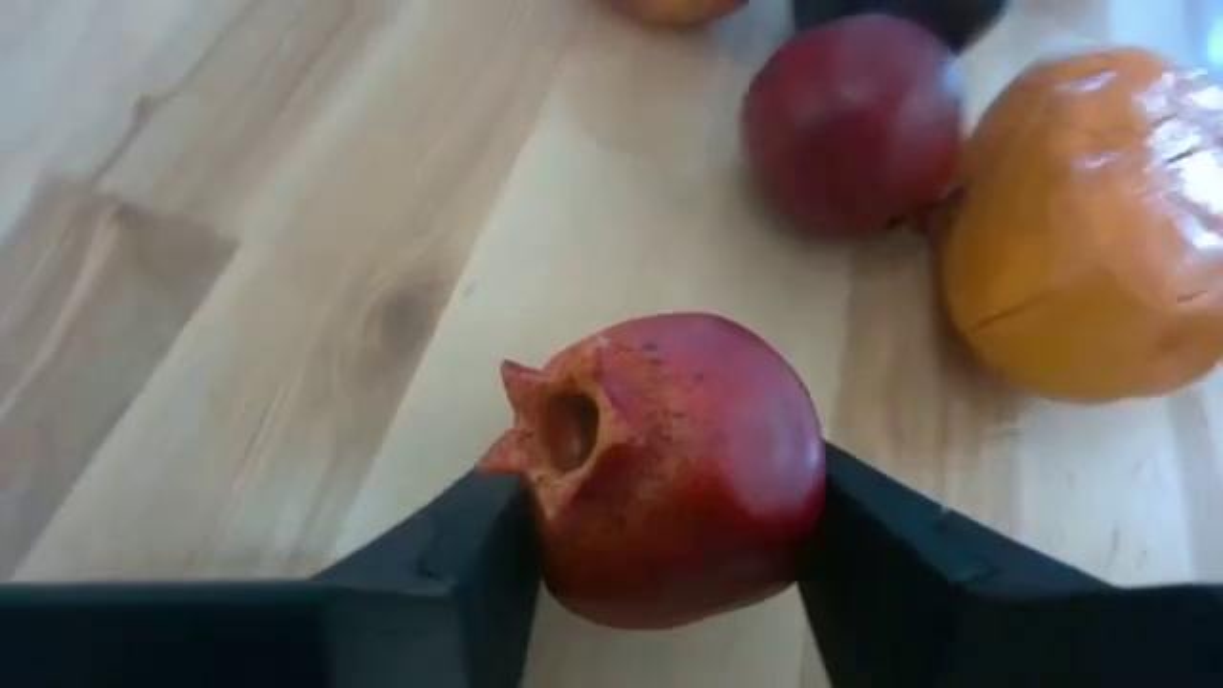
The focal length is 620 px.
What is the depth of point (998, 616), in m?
0.053
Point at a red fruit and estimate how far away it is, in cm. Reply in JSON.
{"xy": [660, 446], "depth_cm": 7.8}
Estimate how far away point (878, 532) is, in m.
0.071
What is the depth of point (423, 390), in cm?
11.9
